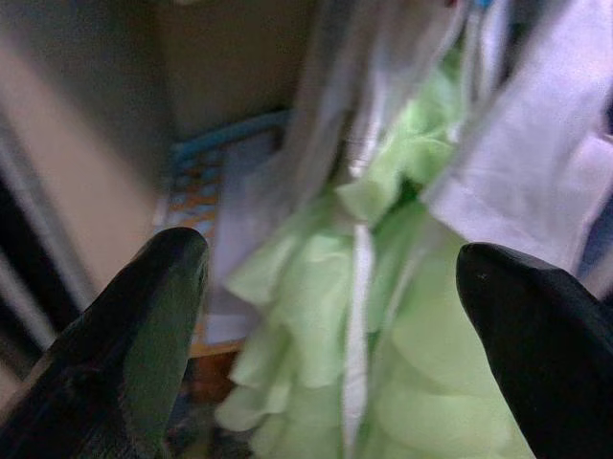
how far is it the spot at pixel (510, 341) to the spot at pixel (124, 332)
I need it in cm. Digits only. 7.3
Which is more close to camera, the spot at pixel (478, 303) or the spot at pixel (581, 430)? spot at pixel (581, 430)
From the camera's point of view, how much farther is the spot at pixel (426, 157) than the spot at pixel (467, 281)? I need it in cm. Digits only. 15.4
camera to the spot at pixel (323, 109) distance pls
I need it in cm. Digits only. 29.0
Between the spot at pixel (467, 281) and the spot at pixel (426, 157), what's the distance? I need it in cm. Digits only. 16.9
